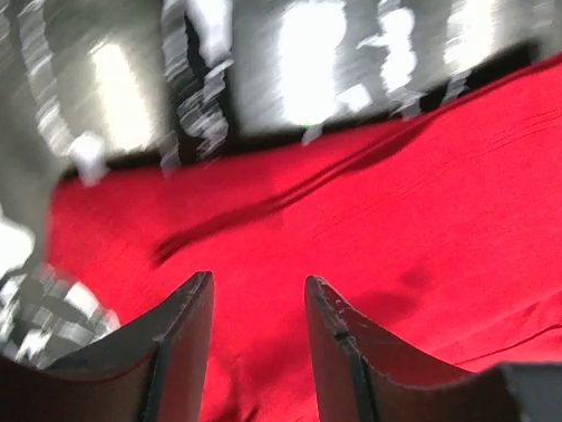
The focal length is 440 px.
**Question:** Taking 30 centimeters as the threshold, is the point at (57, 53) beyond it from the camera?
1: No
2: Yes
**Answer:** 1

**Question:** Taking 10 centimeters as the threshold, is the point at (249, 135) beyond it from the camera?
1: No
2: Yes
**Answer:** 2

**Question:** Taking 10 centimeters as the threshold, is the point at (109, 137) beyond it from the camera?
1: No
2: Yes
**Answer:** 2

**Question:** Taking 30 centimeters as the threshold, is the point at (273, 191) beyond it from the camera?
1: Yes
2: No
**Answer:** 2

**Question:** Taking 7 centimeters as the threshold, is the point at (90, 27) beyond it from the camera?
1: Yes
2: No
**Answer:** 1

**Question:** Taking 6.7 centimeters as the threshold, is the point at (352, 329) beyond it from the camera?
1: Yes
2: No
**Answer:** 1

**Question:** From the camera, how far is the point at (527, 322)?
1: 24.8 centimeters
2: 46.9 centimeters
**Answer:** 1

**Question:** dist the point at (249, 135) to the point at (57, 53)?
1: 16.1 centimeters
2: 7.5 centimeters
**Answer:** 2

